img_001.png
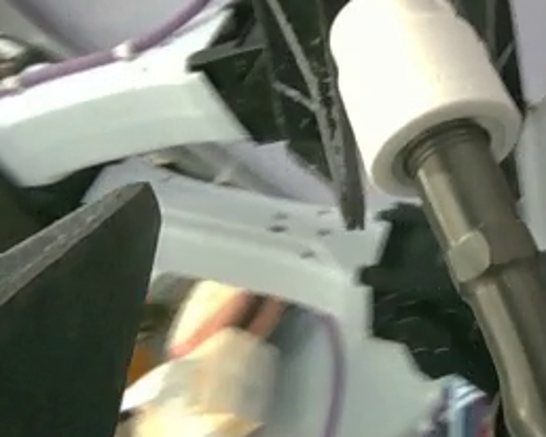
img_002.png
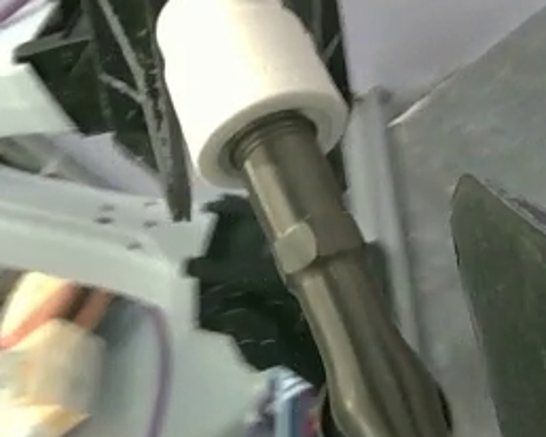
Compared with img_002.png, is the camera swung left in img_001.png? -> yes
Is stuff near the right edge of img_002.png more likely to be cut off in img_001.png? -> yes
